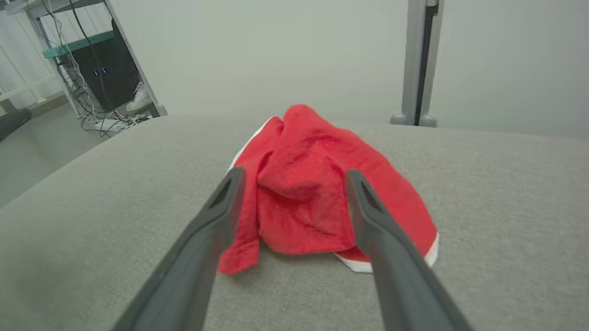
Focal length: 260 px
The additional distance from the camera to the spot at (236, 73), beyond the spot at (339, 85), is 13.0cm.
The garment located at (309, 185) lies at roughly 18.6cm from the camera.
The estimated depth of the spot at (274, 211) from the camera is 20.2cm.
